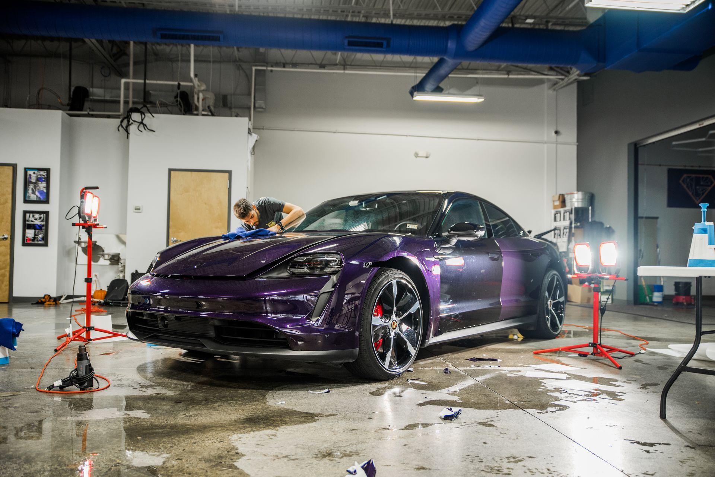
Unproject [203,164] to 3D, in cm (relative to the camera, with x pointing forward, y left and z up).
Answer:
(990, 278, 133)

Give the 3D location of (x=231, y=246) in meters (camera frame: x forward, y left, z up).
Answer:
(3.32, 0.76, -0.05)

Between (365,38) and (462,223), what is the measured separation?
18.5 feet

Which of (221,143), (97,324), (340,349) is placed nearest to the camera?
(340,349)

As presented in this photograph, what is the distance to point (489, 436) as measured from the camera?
2230mm

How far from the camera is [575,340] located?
5191 mm

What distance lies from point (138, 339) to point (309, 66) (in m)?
10.7

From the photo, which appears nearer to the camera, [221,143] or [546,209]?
[221,143]

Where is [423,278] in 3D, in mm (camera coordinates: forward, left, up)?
(3479, -422, -255)

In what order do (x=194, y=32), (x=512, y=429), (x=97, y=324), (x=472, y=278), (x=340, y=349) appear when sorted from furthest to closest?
(x=194, y=32)
(x=97, y=324)
(x=472, y=278)
(x=340, y=349)
(x=512, y=429)

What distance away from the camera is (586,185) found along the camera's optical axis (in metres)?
13.1

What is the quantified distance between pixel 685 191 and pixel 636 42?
569 centimetres

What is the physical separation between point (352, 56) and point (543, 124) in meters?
5.00

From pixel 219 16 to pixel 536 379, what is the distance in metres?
7.16

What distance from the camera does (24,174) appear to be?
9.56 metres

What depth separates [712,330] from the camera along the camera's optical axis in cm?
315

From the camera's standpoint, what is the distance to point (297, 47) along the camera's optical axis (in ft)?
28.0

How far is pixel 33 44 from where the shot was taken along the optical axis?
40.0 ft

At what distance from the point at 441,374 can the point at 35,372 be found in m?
2.52

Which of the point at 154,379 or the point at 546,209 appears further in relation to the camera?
the point at 546,209

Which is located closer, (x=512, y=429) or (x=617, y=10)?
(x=512, y=429)

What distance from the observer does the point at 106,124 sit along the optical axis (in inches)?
405

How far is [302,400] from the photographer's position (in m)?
2.76
